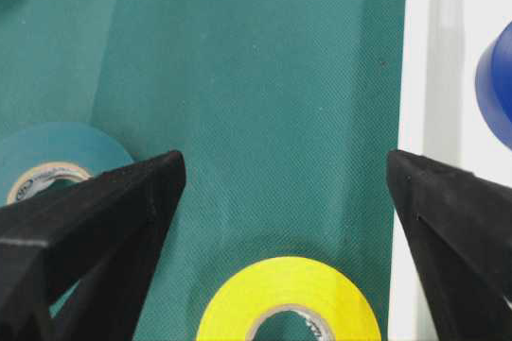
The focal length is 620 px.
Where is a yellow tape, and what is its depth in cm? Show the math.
Position in the image: (281, 283)
Endpoints: (211, 300), (365, 300)
Apparent size = 365 - 211 = 154 px
Actual size ≈ 6.1 cm
Depth = focal length * actual size / apparent size = 620 * 6.1 / 154 = 24.6 cm
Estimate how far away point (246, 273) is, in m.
0.245
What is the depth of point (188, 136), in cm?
27.6
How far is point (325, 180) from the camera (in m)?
0.277
